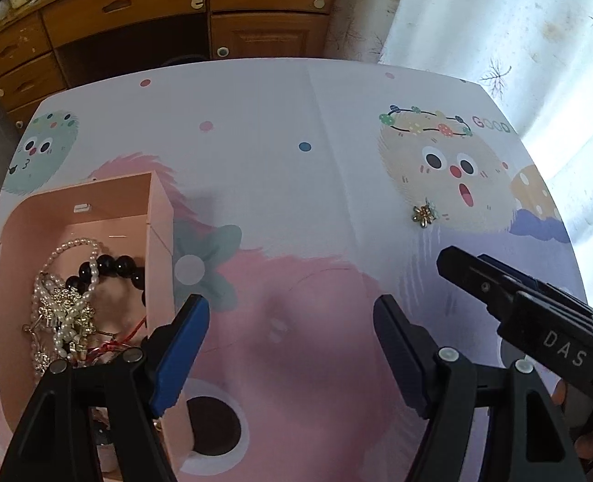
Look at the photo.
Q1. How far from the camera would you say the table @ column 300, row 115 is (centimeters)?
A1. Approximately 24.7 centimeters.

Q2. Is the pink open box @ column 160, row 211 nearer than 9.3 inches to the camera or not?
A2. yes

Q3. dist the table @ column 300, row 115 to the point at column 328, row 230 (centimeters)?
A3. approx 12.0 centimeters

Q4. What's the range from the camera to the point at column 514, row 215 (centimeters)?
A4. I'd say 23.9 centimeters.

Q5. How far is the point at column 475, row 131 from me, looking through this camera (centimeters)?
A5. Looks like 28.3 centimeters.

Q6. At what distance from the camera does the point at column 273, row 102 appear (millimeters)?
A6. Roughly 251 millimeters.

